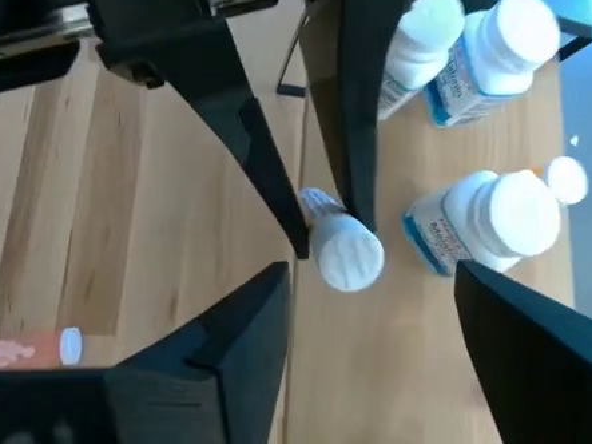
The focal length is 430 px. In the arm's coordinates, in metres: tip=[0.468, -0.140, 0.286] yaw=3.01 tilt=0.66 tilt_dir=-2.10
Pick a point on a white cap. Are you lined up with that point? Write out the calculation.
White cap: at (346, 245)
Spot straight below the gripper: (254, 301)
Error right in the picture ≈ -0.011 m, ignoring height (the point only appears right of the landing spot because of the viewpoint)
Error up in the picture ≈ 0.008 m
Picture right, in the arm's axes = (cos(yaw), sin(yaw)) = (cos(3.01), sin(3.01)) = (-0.991, 0.131)
Picture up, in the arm's axes = (-sin(yaw), cos(yaw)) = (-0.131, -0.991)
Move = error right × picture right + error up × picture up = -0.011 × (-0.991, 0.131) + 0.008 × (-0.131, -0.991) = (0.010, -0.009) m
New position = tip + move = (0.468, -0.140) + (0.010, -0.009) = (0.478, -0.149) m
Distance to move = √(0.010² + (-0.009)²) = 0.013 m
Lined up (within 0.02 m)? 0.013 < 0.02, so yes
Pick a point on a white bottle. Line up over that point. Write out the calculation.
White bottle: at (507, 44)
Spot straight below the gripper: (254, 301)
Error right in the picture ≈ 0.096 m
Error up in the picture ≈ 0.125 m
Picture right, in the arm's axes = (cos(yaw), sin(yaw)) = (cos(3.01), sin(3.01)) = (-0.991, 0.131)
Picture up, in the arm's axes = (-sin(yaw), cos(yaw)) = (-0.131, -0.991)
Move = error right × picture right + error up × picture up = 0.096 × (-0.991, 0.131) + 0.125 × (-0.131, -0.991) = (-0.112, -0.111) m
New position = tip + move = (0.468, -0.140) + (-0.112, -0.111) = (0.356, -0.251) m
Distance to move = √((-0.112)² + (-0.111)²) = 0.158 m
Lined up before moving (within 0.02 m)? 0.158 ≥ 0.02, so no
